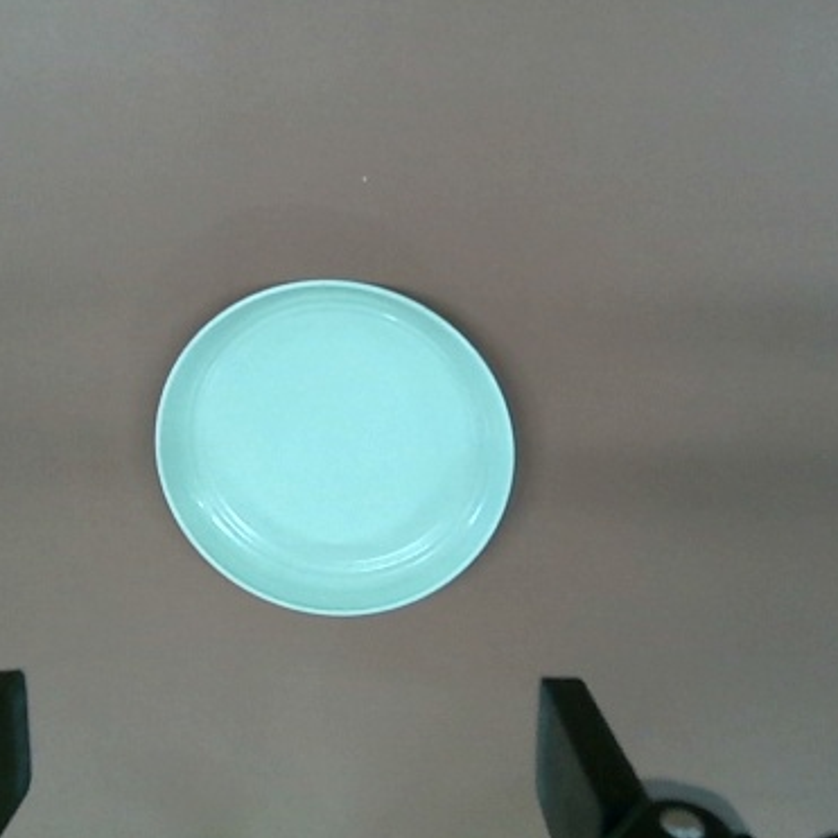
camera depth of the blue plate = 499 millimeters
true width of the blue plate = 196 millimeters
